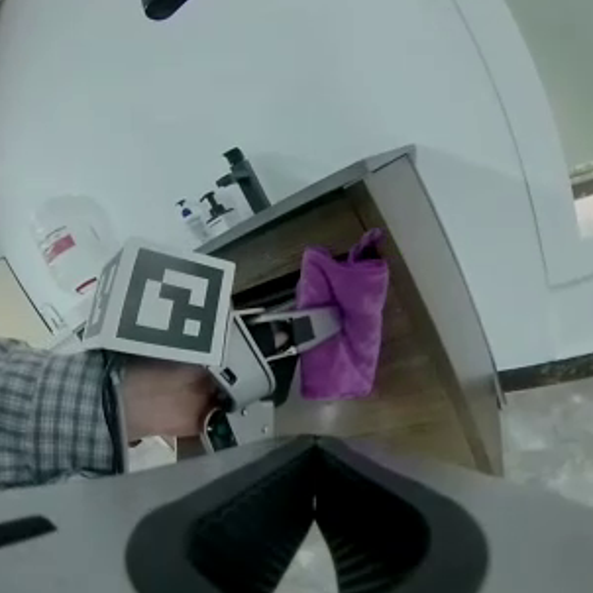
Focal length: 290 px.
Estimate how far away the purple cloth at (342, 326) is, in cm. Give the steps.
Actual size ≈ 12.1 cm
Opposite edges: (342, 262), (342, 397)
Size in pixels = 397 − 262 = 135 px
Depth = focal length × actual size / size in pixels = 290 × 12.1 / 135 = 26.0 cm
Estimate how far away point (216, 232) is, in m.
0.850
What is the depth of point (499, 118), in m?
0.508
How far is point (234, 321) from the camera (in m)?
0.171
